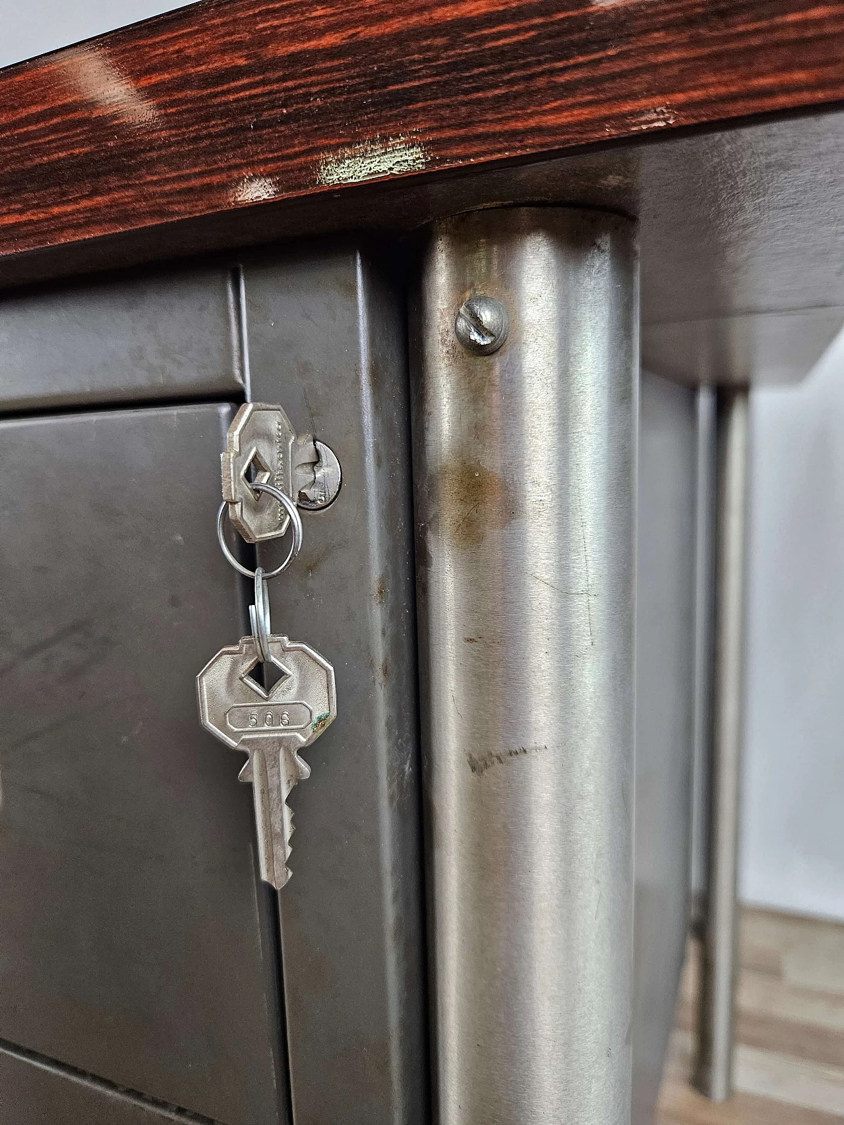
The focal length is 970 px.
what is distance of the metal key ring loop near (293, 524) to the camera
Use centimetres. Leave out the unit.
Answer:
18.9
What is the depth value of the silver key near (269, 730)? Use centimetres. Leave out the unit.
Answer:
19.6
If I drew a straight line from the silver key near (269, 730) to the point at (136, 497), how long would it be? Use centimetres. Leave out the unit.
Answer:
6.1
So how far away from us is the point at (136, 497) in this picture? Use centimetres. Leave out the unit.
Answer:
21.4
